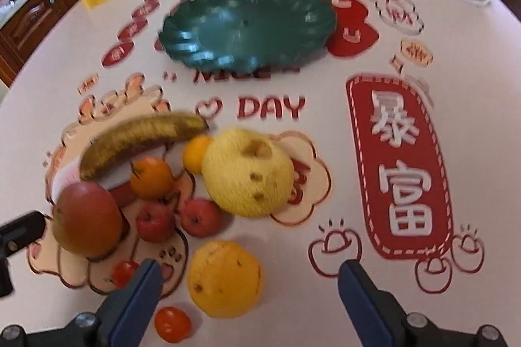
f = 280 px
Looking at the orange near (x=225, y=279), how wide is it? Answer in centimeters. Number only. 5.1
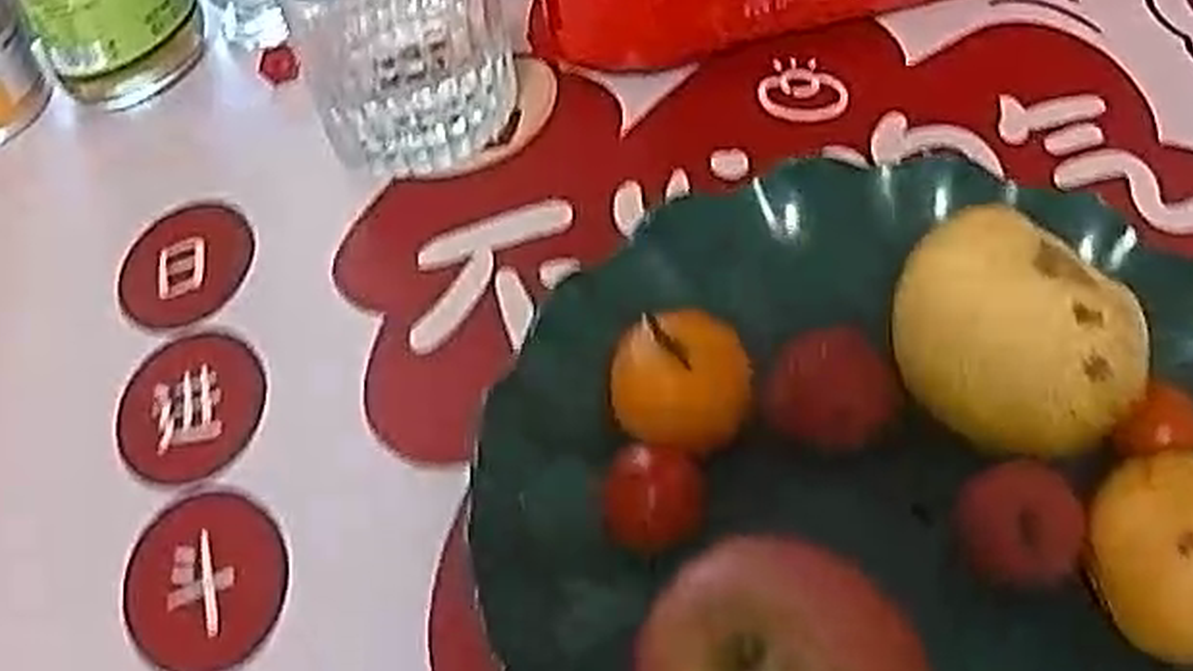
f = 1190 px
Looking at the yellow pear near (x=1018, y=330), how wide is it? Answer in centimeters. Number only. 7.1
